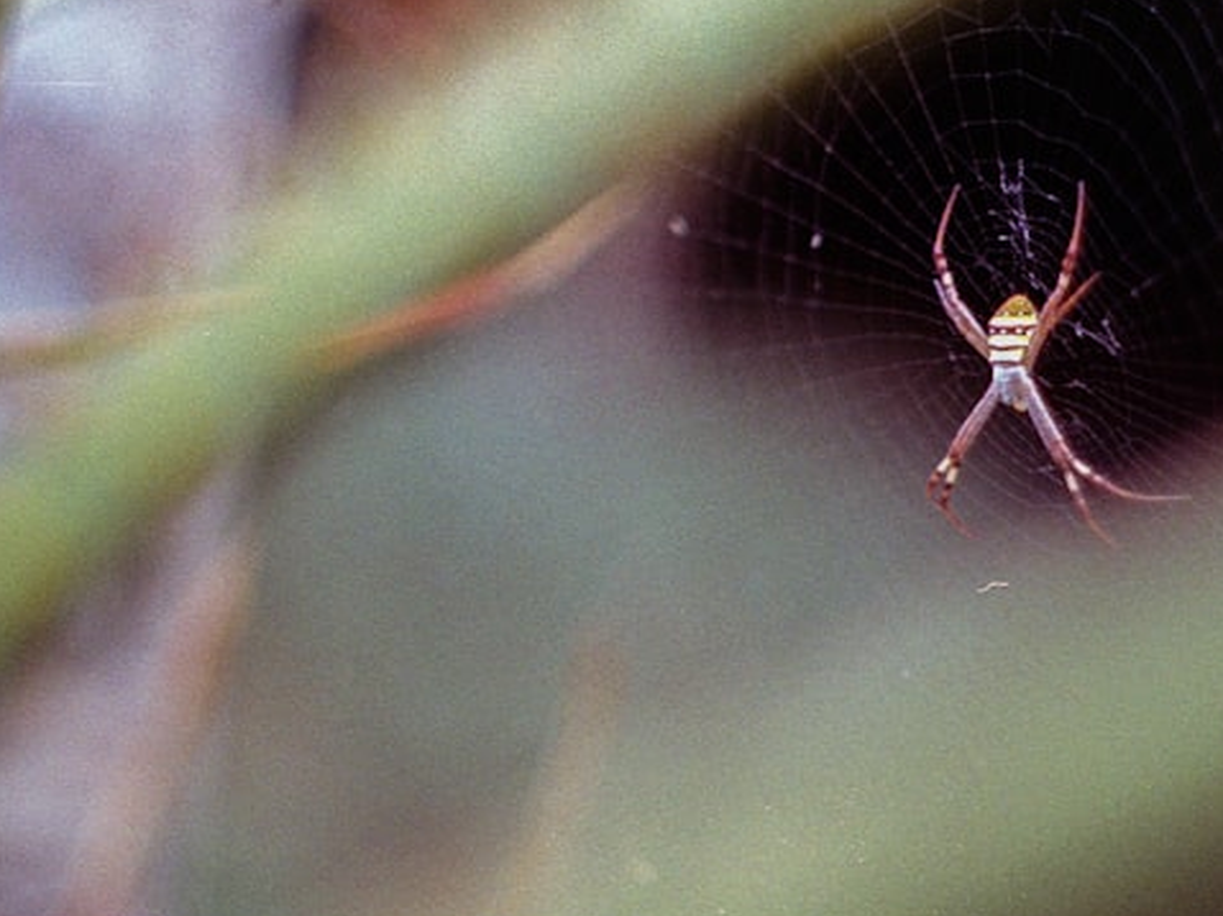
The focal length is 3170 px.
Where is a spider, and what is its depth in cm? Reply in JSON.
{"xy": [1019, 369], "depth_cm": 35.0}
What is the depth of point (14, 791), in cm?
39.6
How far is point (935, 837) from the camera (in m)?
0.273
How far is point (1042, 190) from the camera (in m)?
0.352
